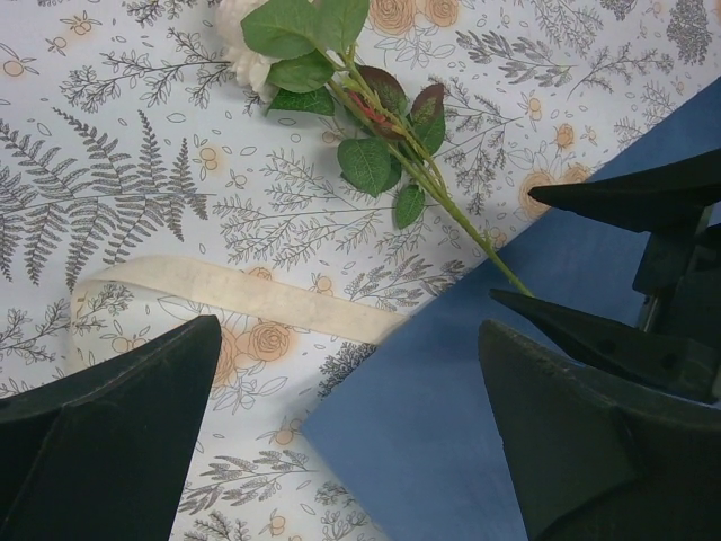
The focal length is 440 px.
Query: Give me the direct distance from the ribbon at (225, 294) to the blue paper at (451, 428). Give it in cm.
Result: About 19.4 cm.
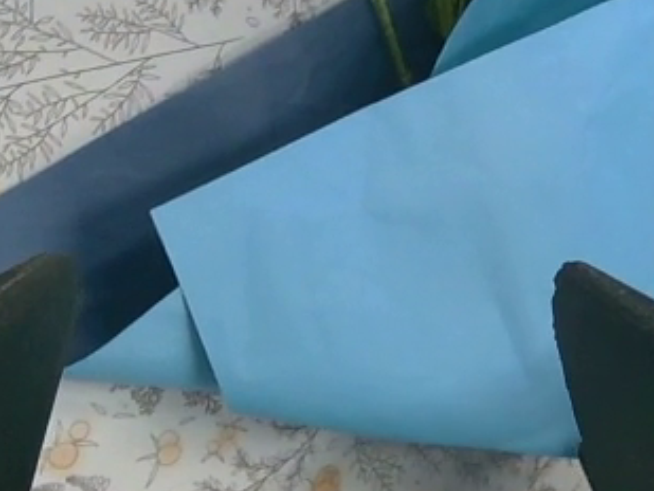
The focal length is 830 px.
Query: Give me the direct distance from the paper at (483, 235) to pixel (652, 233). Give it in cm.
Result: About 11.9 cm.
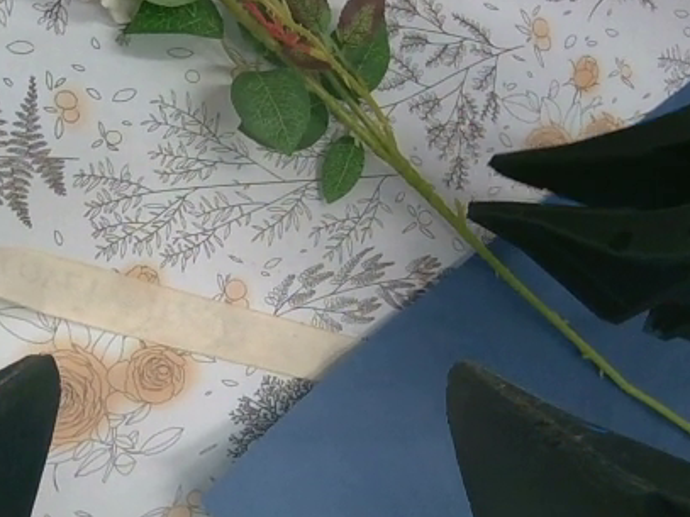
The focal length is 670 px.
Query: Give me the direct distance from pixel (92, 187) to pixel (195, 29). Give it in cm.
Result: About 7.8 cm.
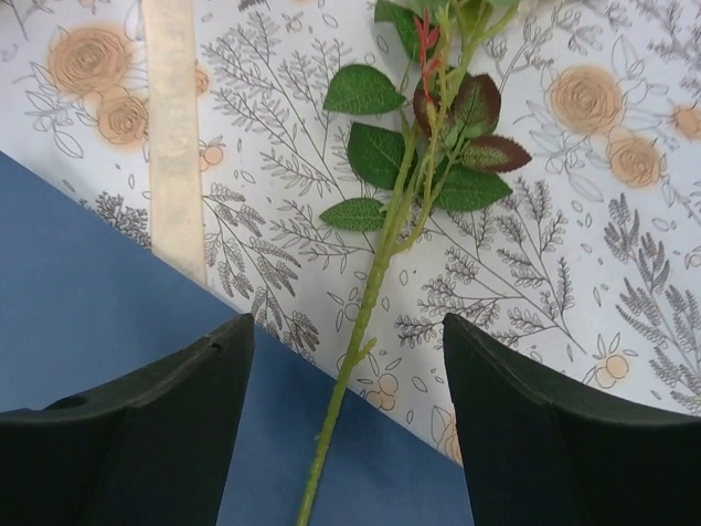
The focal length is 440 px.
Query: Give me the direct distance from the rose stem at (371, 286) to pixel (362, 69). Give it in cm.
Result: About 9.9 cm.
